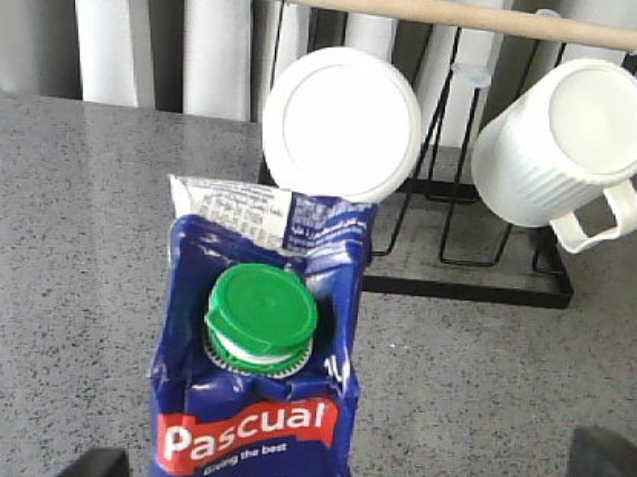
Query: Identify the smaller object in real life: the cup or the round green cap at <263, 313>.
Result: The round green cap
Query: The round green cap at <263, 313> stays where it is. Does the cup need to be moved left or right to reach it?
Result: Left
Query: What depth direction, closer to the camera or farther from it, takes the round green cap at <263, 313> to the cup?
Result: Farther
